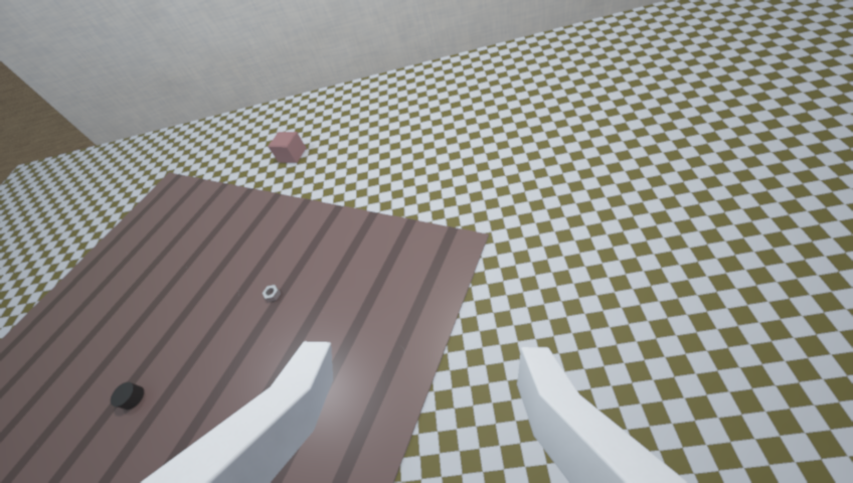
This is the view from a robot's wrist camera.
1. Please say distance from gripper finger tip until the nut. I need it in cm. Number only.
26.3
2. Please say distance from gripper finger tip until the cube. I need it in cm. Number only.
39.7
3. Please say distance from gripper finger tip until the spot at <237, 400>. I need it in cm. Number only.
24.6
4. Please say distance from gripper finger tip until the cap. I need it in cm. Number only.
31.9
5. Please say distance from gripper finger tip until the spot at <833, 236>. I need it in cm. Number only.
34.0
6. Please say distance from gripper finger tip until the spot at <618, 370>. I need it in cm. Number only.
19.1
